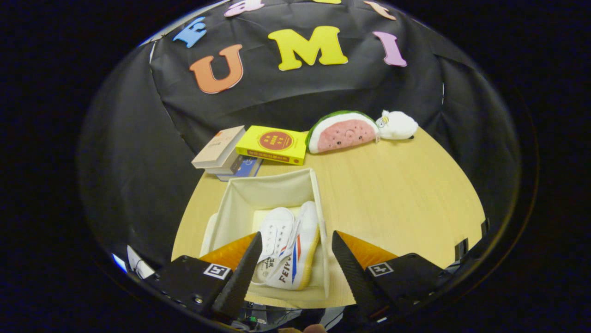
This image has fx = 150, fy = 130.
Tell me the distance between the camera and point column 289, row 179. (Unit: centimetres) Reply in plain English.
31.0 centimeters.
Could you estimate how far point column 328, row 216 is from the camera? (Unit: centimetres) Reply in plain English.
Close to 36.7 centimeters.
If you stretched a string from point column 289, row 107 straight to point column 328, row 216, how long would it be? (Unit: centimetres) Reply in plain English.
About 64.1 centimeters.
